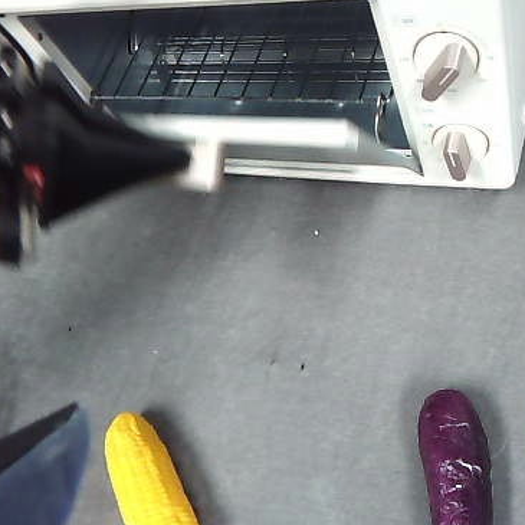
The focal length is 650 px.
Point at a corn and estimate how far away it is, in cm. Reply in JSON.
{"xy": [154, 507], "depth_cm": 41.4}
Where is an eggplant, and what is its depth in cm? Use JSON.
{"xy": [459, 515], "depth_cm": 36.6}
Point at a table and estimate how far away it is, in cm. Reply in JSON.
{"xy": [324, 312], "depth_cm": 48.7}
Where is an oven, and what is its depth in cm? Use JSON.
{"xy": [484, 36], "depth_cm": 34.0}
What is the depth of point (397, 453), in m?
0.427
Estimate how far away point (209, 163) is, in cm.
41.5
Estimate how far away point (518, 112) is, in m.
0.424
